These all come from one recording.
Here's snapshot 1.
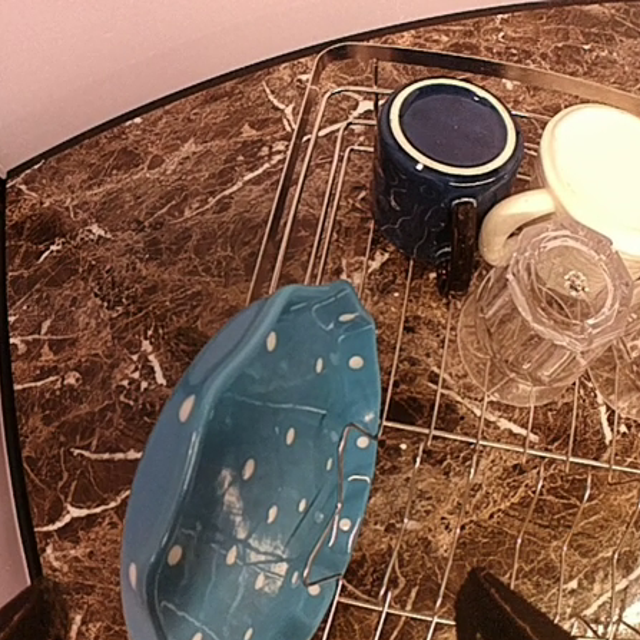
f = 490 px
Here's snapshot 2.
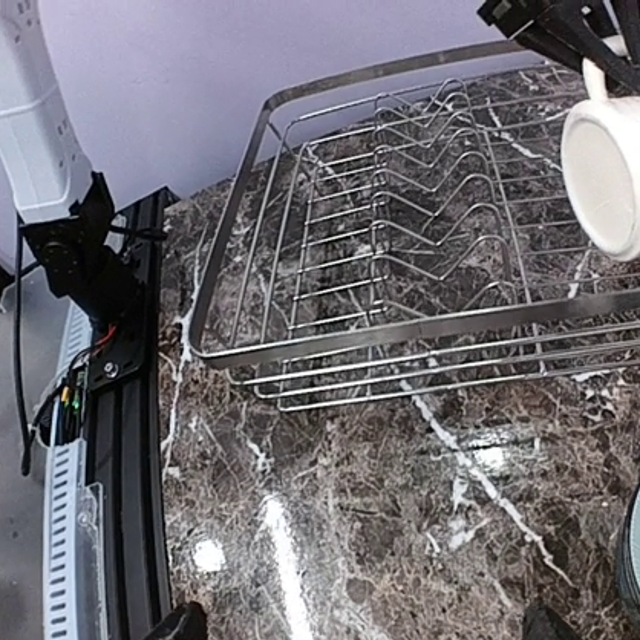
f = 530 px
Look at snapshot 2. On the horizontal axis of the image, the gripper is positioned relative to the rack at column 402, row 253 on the left.
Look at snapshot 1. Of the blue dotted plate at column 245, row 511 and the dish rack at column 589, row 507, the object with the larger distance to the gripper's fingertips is the dish rack.
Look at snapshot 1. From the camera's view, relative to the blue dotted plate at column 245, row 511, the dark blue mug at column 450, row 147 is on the right.
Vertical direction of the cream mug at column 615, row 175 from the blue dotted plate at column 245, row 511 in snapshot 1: up
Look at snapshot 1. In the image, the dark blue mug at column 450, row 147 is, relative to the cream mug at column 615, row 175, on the left.
